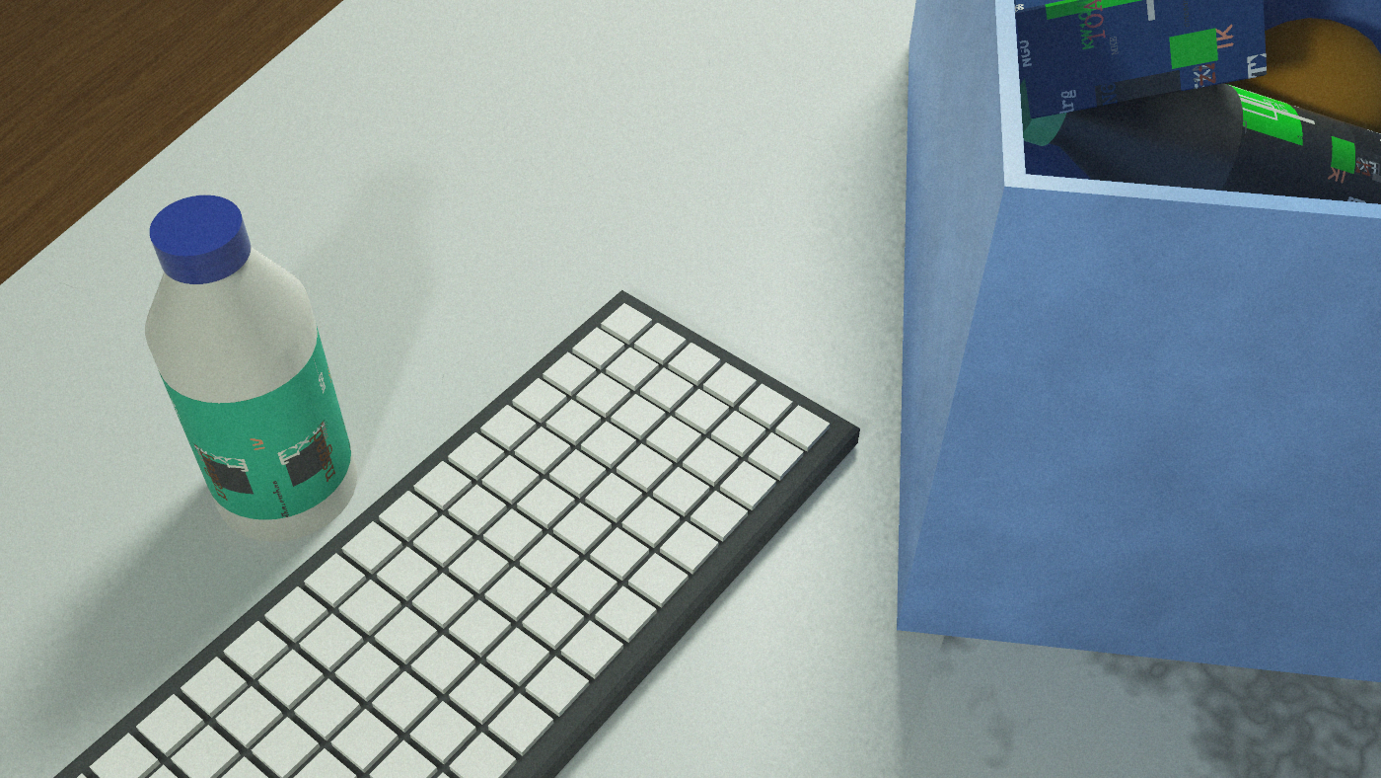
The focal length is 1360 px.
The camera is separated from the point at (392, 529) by 53.1 cm.
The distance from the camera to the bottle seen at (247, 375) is 47.2 cm.
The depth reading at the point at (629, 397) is 57.7 cm.
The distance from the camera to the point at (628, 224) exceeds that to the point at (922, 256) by 10.8 cm.
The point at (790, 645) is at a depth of 51.5 cm.
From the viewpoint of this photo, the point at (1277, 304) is 37.2 cm away.
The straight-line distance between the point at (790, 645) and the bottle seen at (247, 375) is 22.1 cm.
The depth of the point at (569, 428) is 56.1 cm.
